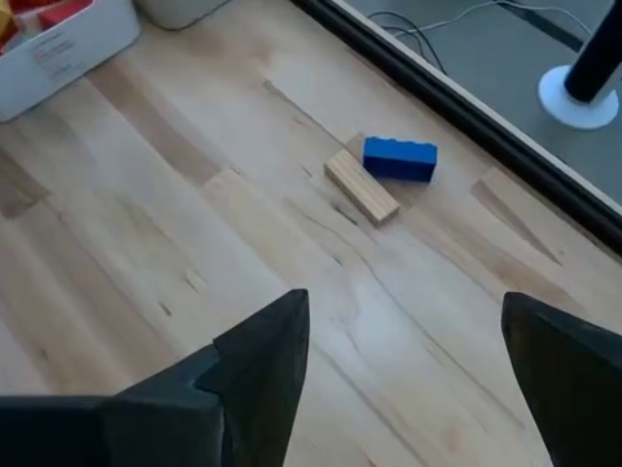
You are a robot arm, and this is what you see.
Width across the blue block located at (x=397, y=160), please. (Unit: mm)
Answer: 33 millimeters.
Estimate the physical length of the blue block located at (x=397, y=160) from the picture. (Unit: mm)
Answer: 63 millimeters.
